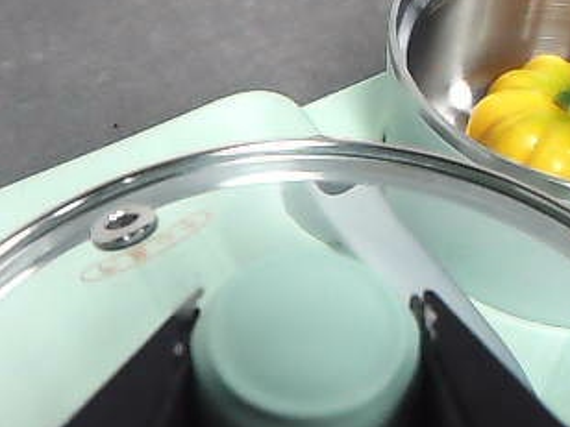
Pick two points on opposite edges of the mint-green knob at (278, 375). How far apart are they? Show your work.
True size: about 2.7 cm
Endpoints: (197, 375), (413, 375)
Size in pixels = 413 - 197 = 216 px
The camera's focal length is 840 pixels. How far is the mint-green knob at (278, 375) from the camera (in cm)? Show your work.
Depth = focal length * true size / size in pixels = 840 * 2.7 / 216 = 10.5 cm
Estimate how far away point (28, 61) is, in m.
0.52
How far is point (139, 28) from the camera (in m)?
0.54
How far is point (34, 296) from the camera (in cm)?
17.0
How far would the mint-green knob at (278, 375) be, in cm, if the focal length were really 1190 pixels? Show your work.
Depth = focal length * true size / size in pixels = 1190 * 2.7 / 216 = 14.9 cm
